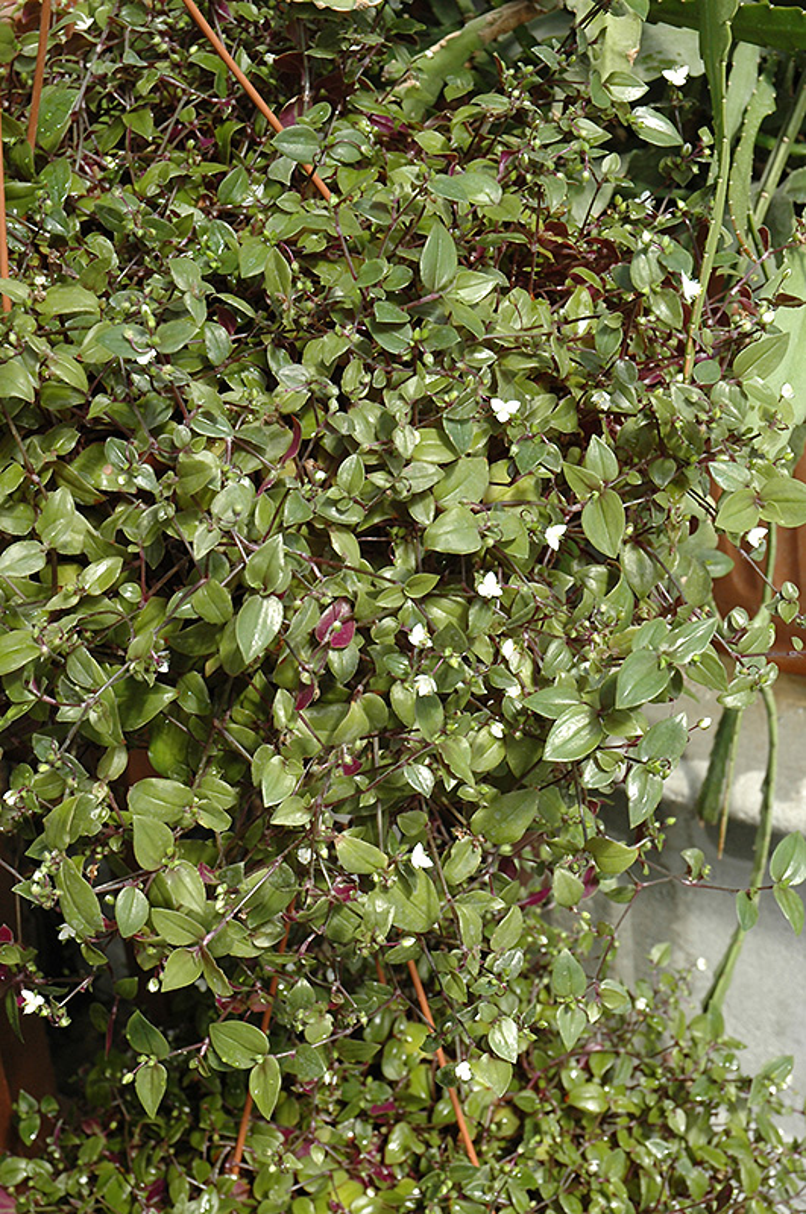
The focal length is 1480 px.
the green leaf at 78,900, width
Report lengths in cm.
1.5 cm
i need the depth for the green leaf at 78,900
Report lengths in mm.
607 mm
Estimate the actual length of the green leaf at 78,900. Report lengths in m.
0.033 m
